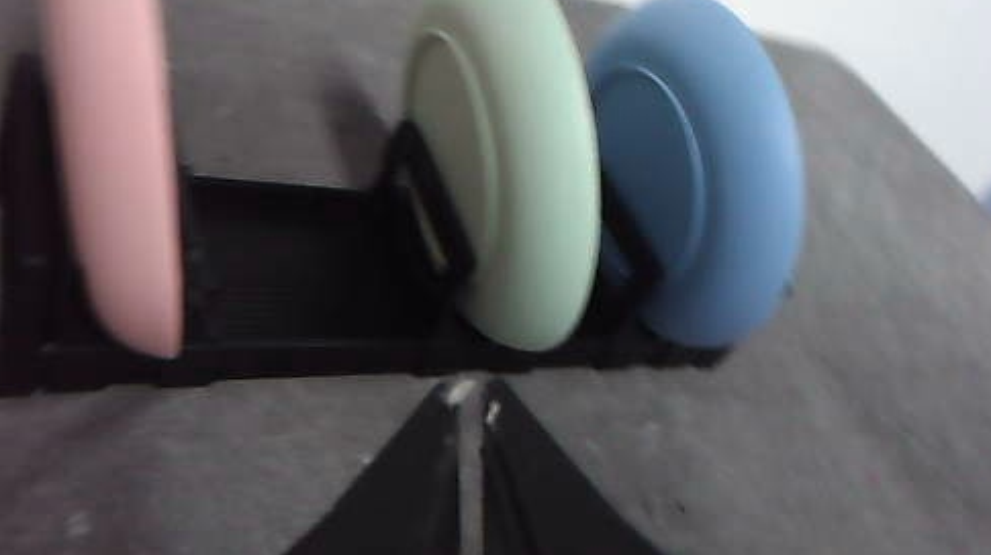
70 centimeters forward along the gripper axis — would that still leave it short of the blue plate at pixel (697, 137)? no
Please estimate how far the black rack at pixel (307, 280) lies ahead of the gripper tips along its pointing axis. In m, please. 0.319 meters
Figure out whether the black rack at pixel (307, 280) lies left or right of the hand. left
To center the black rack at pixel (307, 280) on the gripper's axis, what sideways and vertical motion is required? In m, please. left by 0.084 meters / down by 0.137 meters
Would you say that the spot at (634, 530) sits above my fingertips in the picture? no
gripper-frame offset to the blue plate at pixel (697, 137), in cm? right by 10.8 centimeters / down by 6.2 centimeters / forward by 32.1 centimeters
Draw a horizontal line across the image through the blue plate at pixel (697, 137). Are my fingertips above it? no
